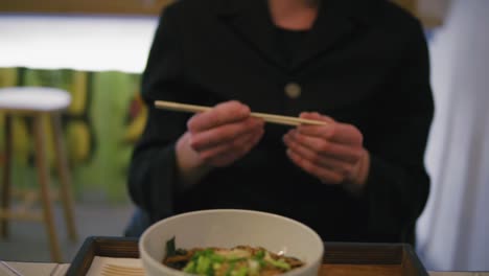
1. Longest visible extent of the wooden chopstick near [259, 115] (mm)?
~225 millimeters
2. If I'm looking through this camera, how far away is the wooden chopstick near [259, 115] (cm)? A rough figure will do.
~107 centimeters
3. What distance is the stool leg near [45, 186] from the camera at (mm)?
~2145 millimeters
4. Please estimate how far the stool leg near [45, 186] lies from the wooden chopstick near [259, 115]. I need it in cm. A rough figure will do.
~122 centimeters
